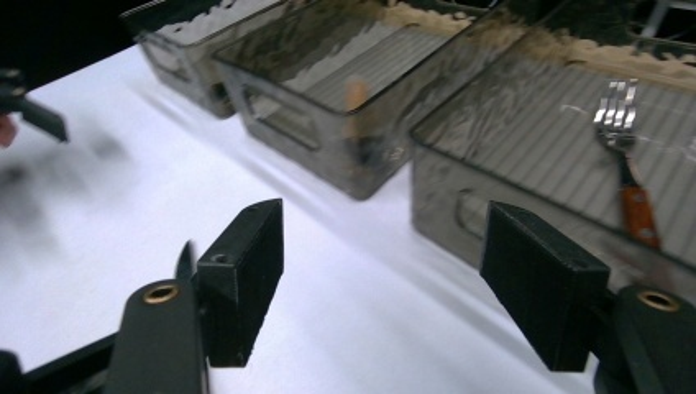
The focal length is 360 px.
**In the actual world, pixel (315, 378) is how far from pixel (209, 84)? Report lengths in centimeters. Leave out the unit.**
27.0

**Where along the depth axis is pixel (96, 320), counting from the camera? Report lengths in centimeters. Leave out the unit.**
22.5

**Let me know the depth of pixel (209, 84). Report lengths in centimeters. Leave out the unit.**
33.0

